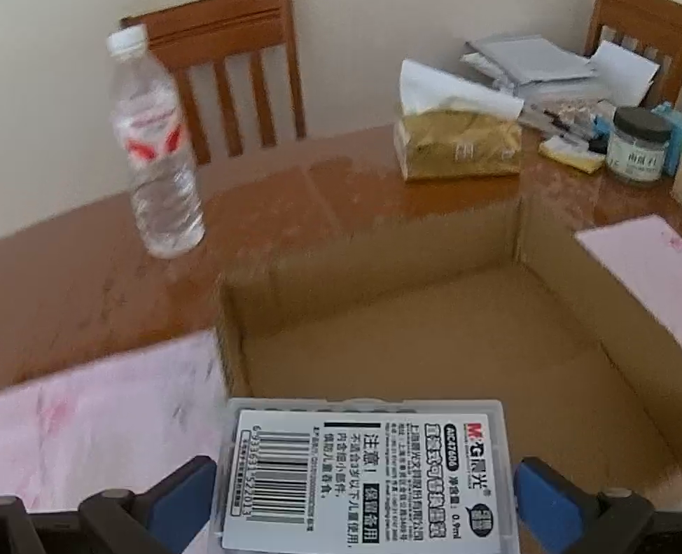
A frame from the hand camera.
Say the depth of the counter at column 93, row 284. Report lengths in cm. Approximately 47.8 centimetres
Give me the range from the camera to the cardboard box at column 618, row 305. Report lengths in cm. Approximately 31.0 centimetres
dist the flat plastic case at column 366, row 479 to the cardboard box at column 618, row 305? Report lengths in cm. Approximately 25.2 centimetres
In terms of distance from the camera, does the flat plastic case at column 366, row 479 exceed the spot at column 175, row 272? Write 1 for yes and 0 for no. 0
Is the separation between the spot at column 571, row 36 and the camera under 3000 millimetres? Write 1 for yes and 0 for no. 1
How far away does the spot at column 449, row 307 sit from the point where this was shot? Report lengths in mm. Approximately 391 millimetres
